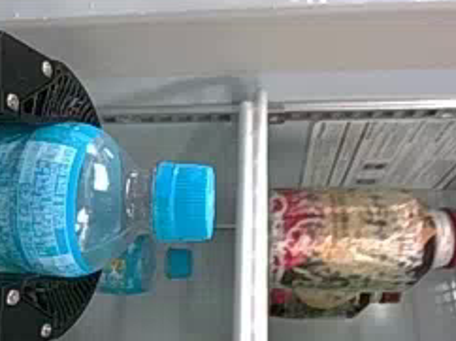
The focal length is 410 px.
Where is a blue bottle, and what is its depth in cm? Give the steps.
Pixel: (19, 198)
Edge pixels: (51, 127), (51, 274)
Size in the image = 274 − 127 = 147 px
Real size ≈ 5.4 cm
Depth = focal length × real size / size in the image = 410 × 5.4 / 147 = 15.1 cm
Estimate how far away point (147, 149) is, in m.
0.345
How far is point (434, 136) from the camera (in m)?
0.310
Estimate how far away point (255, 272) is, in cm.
20.1
